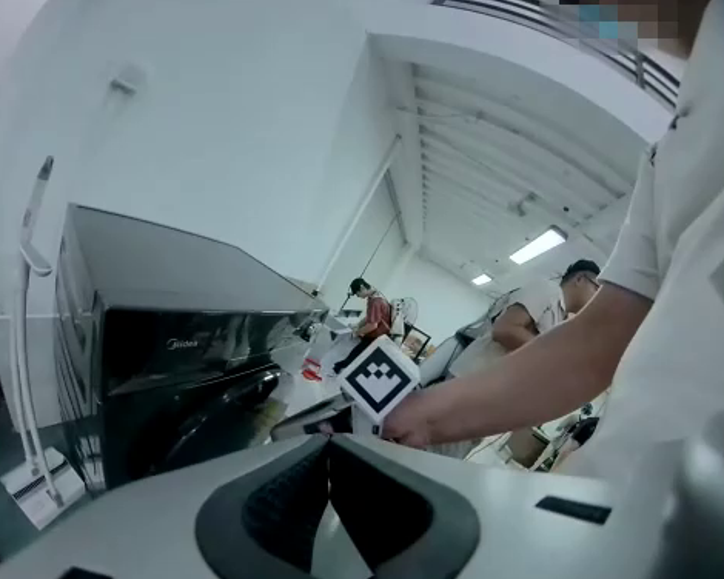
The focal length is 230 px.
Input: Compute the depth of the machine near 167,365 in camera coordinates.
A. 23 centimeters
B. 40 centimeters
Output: A.
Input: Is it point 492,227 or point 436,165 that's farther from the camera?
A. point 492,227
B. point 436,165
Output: A.
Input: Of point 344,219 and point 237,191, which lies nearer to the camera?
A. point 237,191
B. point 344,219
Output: A.
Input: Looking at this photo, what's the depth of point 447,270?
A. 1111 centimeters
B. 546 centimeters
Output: B.
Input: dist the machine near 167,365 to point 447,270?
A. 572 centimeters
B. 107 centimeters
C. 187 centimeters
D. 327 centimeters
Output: A.
